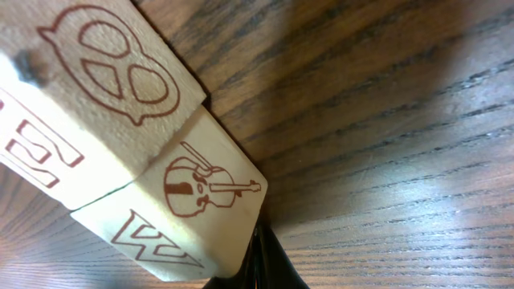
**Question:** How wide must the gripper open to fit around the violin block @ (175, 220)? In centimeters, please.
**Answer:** 4

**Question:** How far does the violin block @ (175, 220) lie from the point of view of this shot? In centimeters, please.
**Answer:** 5

